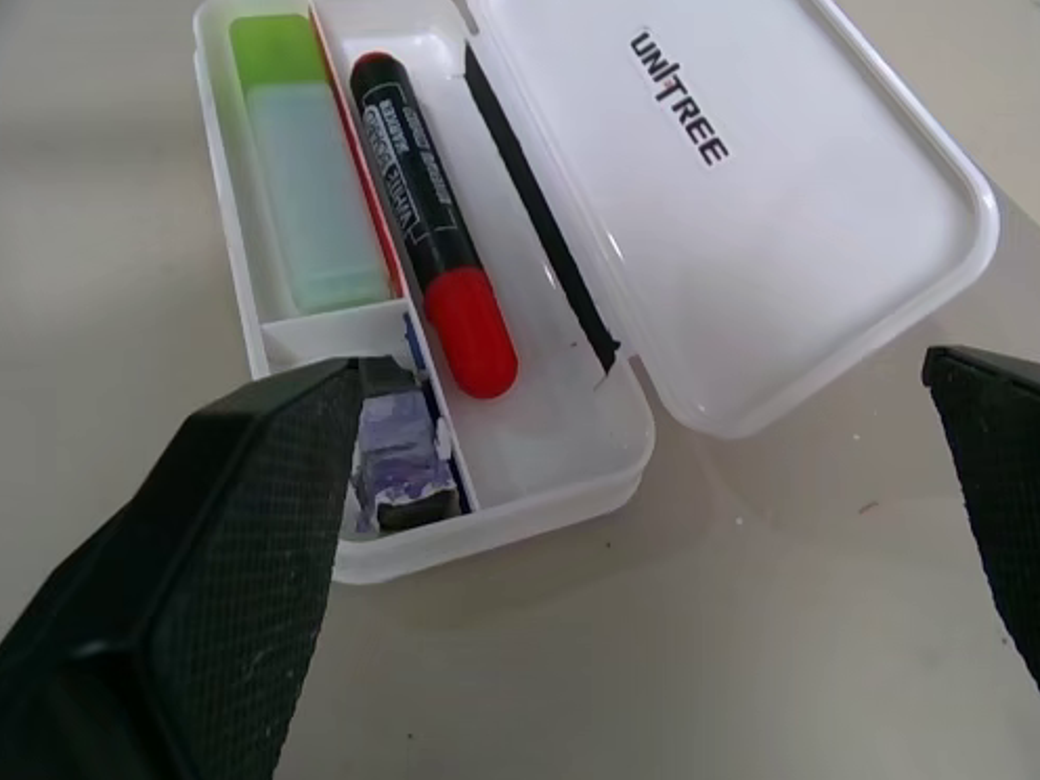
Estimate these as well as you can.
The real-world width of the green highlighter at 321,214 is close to 0.026 m.
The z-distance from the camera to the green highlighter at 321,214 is 0.233 m.
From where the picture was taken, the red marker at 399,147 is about 0.247 m away.
